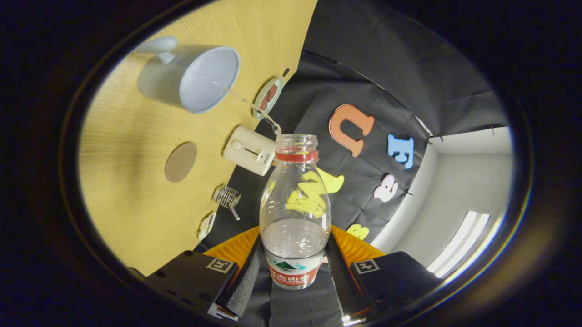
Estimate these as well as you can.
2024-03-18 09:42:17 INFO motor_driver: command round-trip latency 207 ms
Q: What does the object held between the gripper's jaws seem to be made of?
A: It seems to be made of clear plastic.
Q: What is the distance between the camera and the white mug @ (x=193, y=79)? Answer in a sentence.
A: In this image, the depth of the white mug @ (x=193, y=79) is roughly 98 millimeters.
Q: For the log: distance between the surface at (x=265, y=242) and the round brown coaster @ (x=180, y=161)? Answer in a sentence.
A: The distance from the surface at (x=265, y=242) to the round brown coaster @ (x=180, y=161) is 277 millimeters.
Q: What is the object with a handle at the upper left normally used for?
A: It is a mug, normally used for drinking beverages such as coffee or tea.
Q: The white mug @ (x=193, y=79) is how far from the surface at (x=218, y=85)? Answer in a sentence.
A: The white mug @ (x=193, y=79) lies at a distance from the surface at (x=218, y=85) of about 48 millimeters.
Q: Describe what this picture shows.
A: A fisheye view shows a gripper holding a clear bottle beside a wooden table with a mug and other small items, with colorful letters on a black cloth backdrop.
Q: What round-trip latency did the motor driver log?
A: 207 ms
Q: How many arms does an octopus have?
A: An octopus has eight arms.
